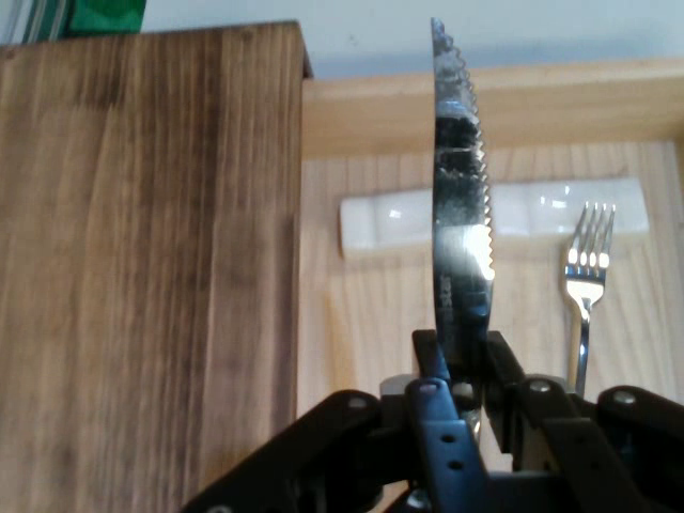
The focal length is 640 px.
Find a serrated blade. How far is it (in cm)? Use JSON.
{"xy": [462, 248], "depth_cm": 17.1}
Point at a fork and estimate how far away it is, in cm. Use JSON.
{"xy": [588, 261], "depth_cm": 44.6}
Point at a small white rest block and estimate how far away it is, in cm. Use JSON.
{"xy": [383, 223], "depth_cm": 46.7}
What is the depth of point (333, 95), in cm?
42.2
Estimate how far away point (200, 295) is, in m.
0.37
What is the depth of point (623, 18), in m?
0.54
